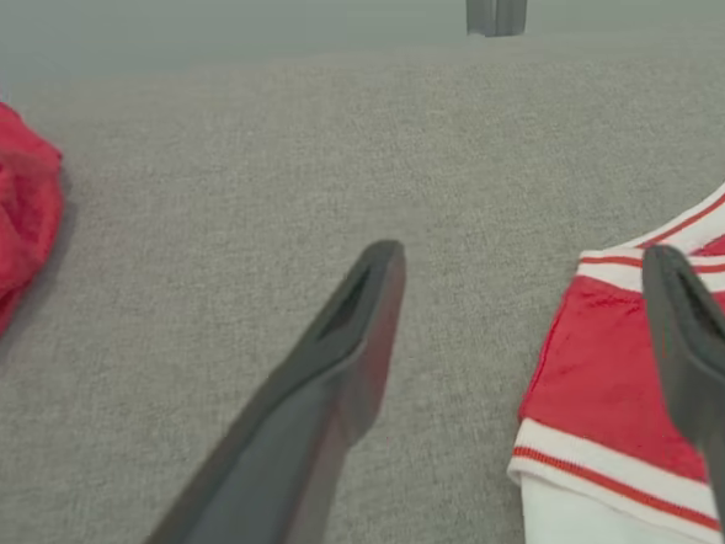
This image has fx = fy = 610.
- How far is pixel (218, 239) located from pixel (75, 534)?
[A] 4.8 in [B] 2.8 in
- A
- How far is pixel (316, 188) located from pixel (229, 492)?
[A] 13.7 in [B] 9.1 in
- B
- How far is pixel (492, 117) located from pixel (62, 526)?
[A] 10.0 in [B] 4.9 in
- A
